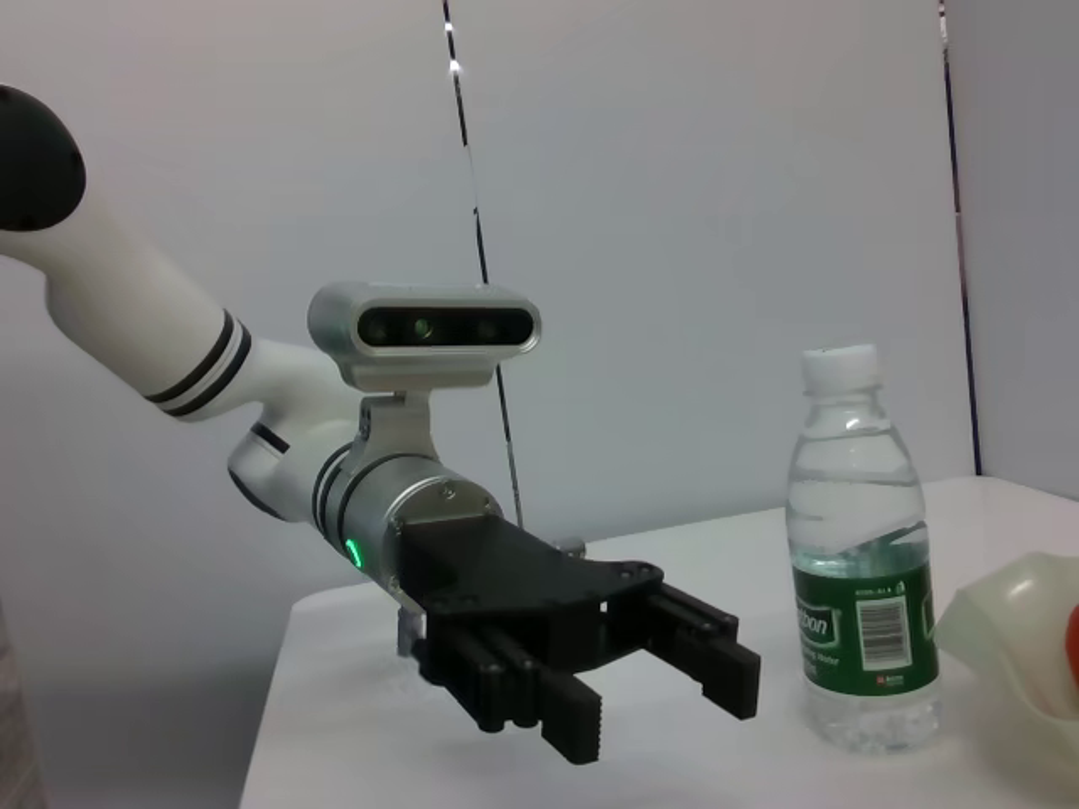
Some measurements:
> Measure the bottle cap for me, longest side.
31 millimetres.
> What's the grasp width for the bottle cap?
Approximately 20 millimetres.
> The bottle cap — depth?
That's 440 millimetres.
